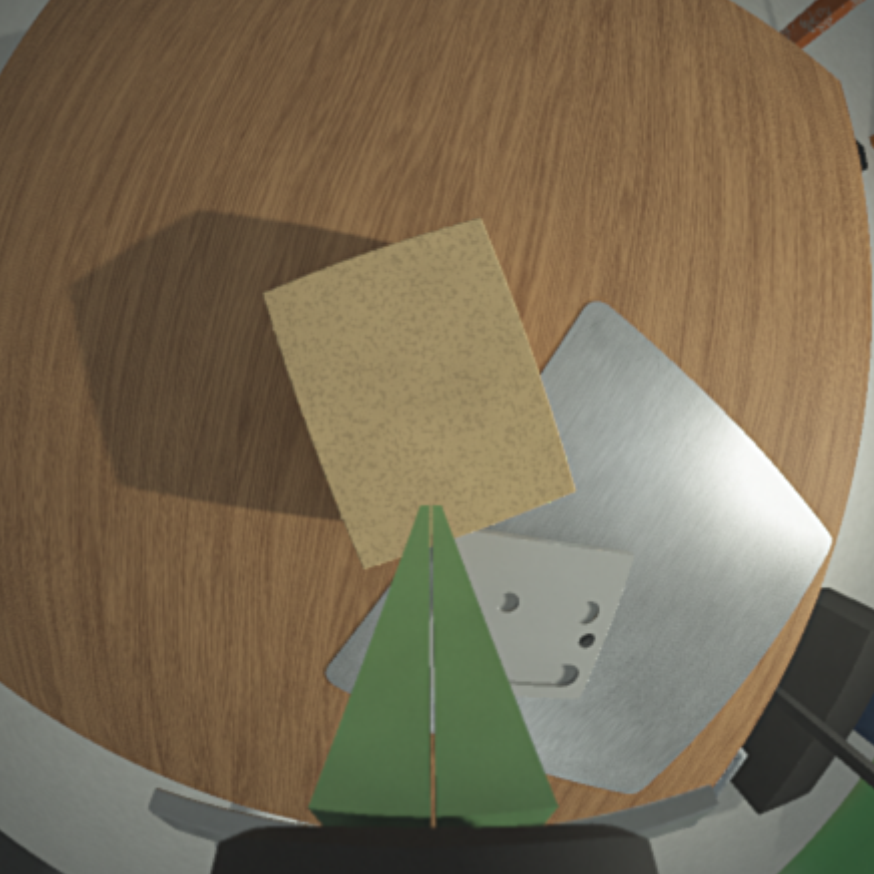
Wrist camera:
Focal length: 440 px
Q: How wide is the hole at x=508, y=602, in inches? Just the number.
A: 0.7
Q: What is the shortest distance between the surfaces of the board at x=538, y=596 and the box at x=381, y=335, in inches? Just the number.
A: 0.7
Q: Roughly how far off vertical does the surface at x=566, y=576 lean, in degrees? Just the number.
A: 90
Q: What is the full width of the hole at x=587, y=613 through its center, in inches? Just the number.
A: 0.8
